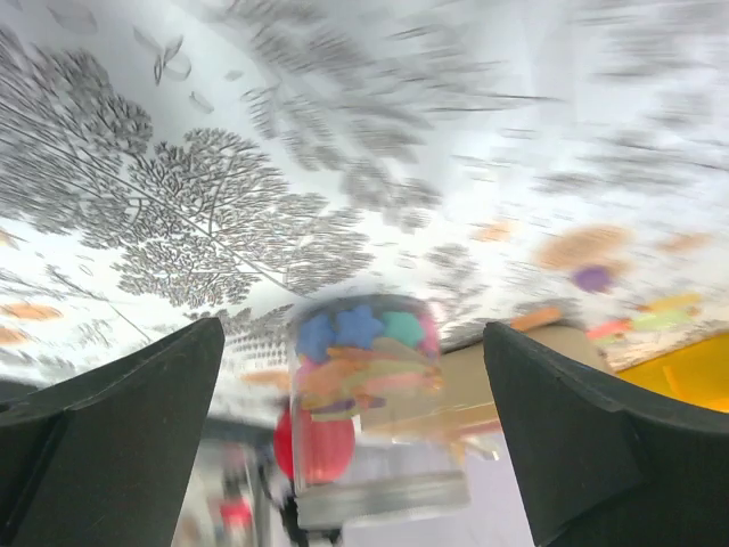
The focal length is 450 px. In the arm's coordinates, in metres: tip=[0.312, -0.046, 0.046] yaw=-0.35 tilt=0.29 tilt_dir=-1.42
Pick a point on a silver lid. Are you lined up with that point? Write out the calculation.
Silver lid: at (327, 506)
Going straight down, the gripper lands at: (337, 230)
Gap right in the picture ~ -0.020 m
Gap up in the picture ~ -0.092 m
Picture right, in the arm's axes = (cos(yaw), sin(yaw)) = (cos(-0.35), sin(-0.35)) = (0.939, -0.343)
Picture up, in the arm's axes = (-sin(yaw), cos(yaw)) = (0.343, 0.939)
Move = gap right * picture right + gap up * picture up = -0.020 * (0.939, -0.343) + (-0.092) * (0.343, 0.939) = (-0.050, -0.080) m
Target = tip + move = (0.312, -0.046) + (-0.050, -0.080) = (0.262, -0.126) m
Length of the move = sqrt((-0.050)**2 + (-0.080)**2) = 0.094 m
Lined up (within 0.02 m)? 0.094 >= 0.02, so no
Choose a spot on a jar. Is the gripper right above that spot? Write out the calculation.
Jar: at (366, 352)
Going straight down, the gripper lands at: (337, 230)
Gap right in the picture ~ 0.008 m
Gap up in the picture ~ -0.073 m
Picture right, in the arm's axes = (cos(yaw), sin(yaw)) = (cos(-0.35), sin(-0.35)) = (0.939, -0.343)
Picture up, in the arm's axes = (-sin(yaw), cos(yaw)) = (0.343, 0.939)
Move = gap right * picture right + gap up * picture up = 0.008 * (0.939, -0.343) + (-0.073) * (0.343, 0.939) = (-0.018, -0.071) m
Target = tip + move = (0.312, -0.046) + (-0.018, -0.071) = (0.294, -0.117) m
Length of the move = sqrt((-0.018)**2 + (-0.071)**2) = 0.073 m
Lined up (within 0.02 m)? 0.073 >= 0.02, so no
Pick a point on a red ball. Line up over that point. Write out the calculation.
Red ball: at (327, 441)
Going straight down, the gripper lands at: (337, 230)
Gap right in the picture ~ -0.016 m
Gap up in the picture ~ -0.087 m
Picture right, in the arm's axes = (cos(yaw), sin(yaw)) = (cos(-0.35), sin(-0.35)) = (0.939, -0.343)
Picture up, in the arm's axes = (-sin(yaw), cos(yaw)) = (0.343, 0.939)
Move = gap right * picture right + gap up * picture up = -0.016 * (0.939, -0.343) + (-0.087) * (0.343, 0.939) = (-0.045, -0.076) m
Target = tip + move = (0.312, -0.046) + (-0.045, -0.076) = (0.267, -0.122) m
Length of the move = sqrt((-0.045)**2 + (-0.076)**2) = 0.088 m
Lined up to begin with (within 0.02 m)? 0.088 >= 0.02, so no
